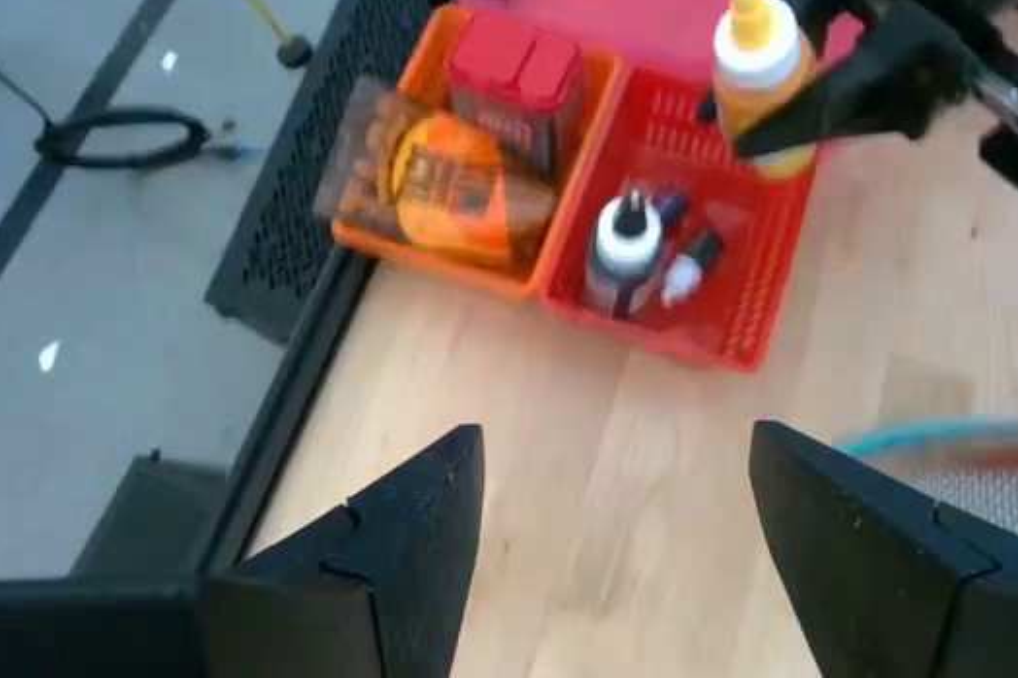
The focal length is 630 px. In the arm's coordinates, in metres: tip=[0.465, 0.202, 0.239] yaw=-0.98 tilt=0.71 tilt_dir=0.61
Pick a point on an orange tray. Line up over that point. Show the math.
Orange tray: pixel (387, 232)
Where the gripper would land: (589, 530)
Error right in the image: about -0.103 m
Error up in the image: about 0.148 m
Image right, in the arm's axes = (cos(yaw), sin(yaw)) = (cos(-0.98), sin(-0.98)) = (0.557, -0.830)
Image up, in the arm's axes = (-sin(yaw), cos(yaw)) = (0.830, 0.557)
Move = error right * image right + error up * image up = -0.103 * (0.557, -0.830) + 0.148 * (0.830, 0.557) = (0.065, 0.168) m
Target = tip + move = (0.465, 0.202) + (0.065, 0.168) = (0.530, 0.370) m
Length of the move = sqrt(0.065^2 + 0.168^2) = 0.180 m
Lined up to begin with (within 0.02 m)? 0.180 >= 0.02, so no
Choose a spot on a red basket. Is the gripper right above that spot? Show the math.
Red basket: pixel (746, 311)
Where the gripper would land: (589, 530)
Error right in the image: about 0.085 m
Error up in the image: about 0.108 m
Image right, in the arm's axes = (cos(yaw), sin(yaw)) = (cos(-0.98), sin(-0.98)) = (0.557, -0.830)
Image up, in the arm's axes = (-sin(yaw), cos(yaw)) = (0.830, 0.557)
Move = error right * image right + error up * image up = 0.085 * (0.557, -0.830) + 0.108 * (0.830, 0.557) = (0.137, -0.010) m
Target = tip + move = (0.465, 0.202) + (0.137, -0.010) = (0.602, 0.192) m
Length of the move = sqrt(0.137^2 + (-0.010)^2) = 0.137 m
Lined up (within 0.02 m)? 0.137 >= 0.02, so no
